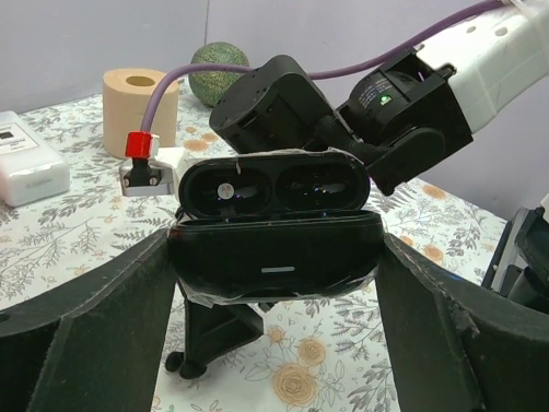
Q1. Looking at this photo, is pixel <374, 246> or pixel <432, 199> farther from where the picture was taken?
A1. Pixel <432, 199>

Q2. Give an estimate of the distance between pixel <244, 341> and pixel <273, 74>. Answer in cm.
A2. About 20.3 cm

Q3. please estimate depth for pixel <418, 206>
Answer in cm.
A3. About 68.5 cm

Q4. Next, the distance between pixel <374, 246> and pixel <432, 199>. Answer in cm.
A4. About 62.6 cm

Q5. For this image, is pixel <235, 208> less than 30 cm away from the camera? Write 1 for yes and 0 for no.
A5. 1

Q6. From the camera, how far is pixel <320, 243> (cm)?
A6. About 12.7 cm

